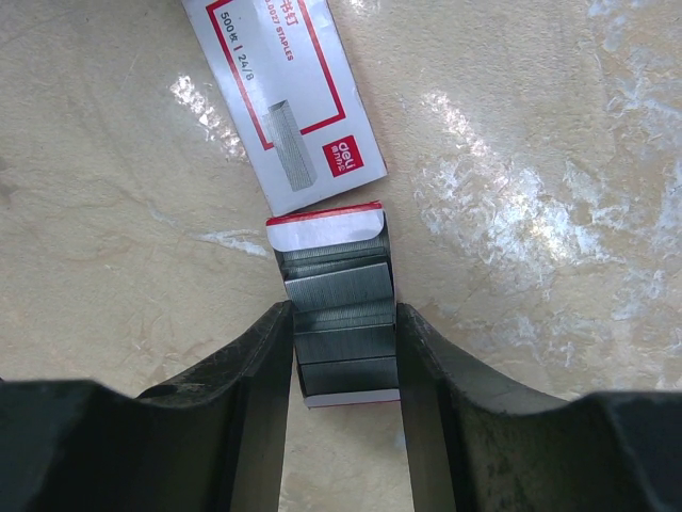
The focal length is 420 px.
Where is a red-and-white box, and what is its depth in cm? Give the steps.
Pixel: (275, 56)
Endpoints: (229, 108), (348, 64)
Span in pixels = √((348 - 229)² + (108 - 64)²) = 127 px
Real span ≈ 3.8 cm
Depth = focal length × real span / span in pixels = 420 × 3.8 / 127 = 12.6 cm
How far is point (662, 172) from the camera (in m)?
0.13
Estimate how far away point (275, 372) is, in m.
0.10
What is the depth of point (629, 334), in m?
0.15
